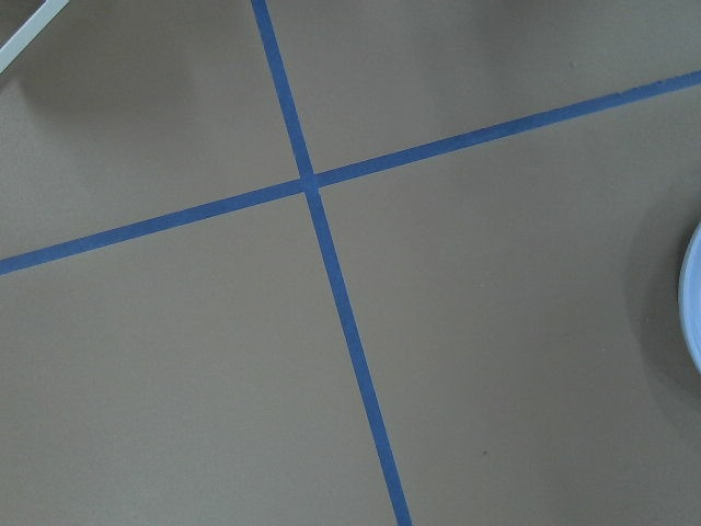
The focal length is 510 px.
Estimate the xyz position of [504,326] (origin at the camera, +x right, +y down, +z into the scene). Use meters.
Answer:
(0.108, 0.042, 0.361)

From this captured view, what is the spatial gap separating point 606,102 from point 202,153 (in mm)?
289

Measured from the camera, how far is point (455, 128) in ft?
1.18

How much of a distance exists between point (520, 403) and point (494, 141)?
18.6cm

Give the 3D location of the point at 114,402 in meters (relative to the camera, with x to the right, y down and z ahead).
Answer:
(-0.162, 0.094, 0.349)

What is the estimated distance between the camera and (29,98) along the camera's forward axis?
13.68 inches

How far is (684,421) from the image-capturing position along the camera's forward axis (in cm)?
36.5

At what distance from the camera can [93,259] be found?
34.9 centimetres

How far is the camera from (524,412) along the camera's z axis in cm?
36.1

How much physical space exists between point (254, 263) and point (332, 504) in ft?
0.58

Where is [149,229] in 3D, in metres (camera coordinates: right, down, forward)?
(-0.138, -0.025, 0.350)

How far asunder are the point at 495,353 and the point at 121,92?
0.32 m

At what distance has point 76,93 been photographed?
349 millimetres

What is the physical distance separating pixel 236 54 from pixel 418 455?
0.31 meters

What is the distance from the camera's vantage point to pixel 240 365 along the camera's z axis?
0.35m

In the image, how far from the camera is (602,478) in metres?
0.36

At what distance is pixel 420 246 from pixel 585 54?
0.18 meters

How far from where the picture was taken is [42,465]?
0.35 meters
